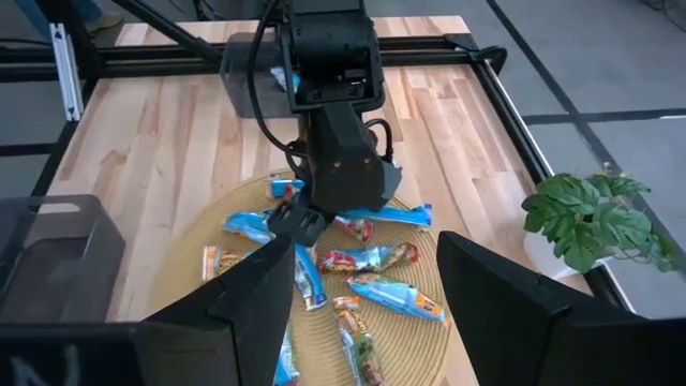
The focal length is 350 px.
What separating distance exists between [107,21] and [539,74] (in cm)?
261.7

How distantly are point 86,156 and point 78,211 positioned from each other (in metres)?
0.16

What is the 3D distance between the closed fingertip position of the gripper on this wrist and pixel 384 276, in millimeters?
326

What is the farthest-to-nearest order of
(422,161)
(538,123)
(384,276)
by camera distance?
(538,123) → (422,161) → (384,276)

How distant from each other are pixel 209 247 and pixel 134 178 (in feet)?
0.62

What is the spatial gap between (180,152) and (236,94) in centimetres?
12.7

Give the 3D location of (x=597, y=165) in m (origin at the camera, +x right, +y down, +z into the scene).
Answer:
(1.252, -0.117, 1.681)

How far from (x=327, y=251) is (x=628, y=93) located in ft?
7.93

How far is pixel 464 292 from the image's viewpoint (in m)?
0.09

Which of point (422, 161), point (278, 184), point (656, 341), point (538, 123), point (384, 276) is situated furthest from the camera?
point (538, 123)

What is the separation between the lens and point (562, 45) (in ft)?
7.54

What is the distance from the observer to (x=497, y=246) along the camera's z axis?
47.0 centimetres

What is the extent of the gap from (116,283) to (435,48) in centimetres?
69.0

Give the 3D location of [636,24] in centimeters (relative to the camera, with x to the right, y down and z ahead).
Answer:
(213.5, -119.4, 249.2)

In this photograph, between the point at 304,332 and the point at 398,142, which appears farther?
the point at 398,142

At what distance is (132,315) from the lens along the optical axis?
15.75 inches

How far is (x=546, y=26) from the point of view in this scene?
2.43 m

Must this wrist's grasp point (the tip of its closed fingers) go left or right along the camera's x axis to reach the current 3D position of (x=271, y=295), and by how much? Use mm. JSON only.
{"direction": "left", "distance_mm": 26}

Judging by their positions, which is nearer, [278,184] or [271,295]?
[271,295]

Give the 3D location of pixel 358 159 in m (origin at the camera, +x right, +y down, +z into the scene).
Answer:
(0.013, -0.023, 0.260)

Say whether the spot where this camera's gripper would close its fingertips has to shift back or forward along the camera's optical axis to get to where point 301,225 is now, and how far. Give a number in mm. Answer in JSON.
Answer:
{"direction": "forward", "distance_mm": 248}

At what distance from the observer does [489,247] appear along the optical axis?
1.536 feet

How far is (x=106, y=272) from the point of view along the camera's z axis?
0.40m

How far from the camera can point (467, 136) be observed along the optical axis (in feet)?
1.93

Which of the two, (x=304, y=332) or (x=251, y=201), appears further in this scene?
(x=251, y=201)

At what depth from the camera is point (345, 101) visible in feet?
0.94

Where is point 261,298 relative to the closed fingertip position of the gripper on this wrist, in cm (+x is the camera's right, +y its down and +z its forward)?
(-2.7, 0.4, -3.8)
